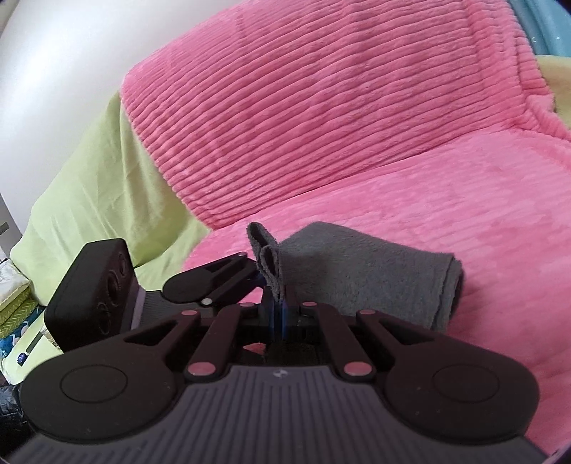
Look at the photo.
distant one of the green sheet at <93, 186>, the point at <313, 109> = green sheet at <93, 186>
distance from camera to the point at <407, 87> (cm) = 36.9
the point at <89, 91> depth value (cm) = 56.7
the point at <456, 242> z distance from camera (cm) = 23.4
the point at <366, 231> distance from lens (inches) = 12.9
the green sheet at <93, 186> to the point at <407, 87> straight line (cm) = 77.4
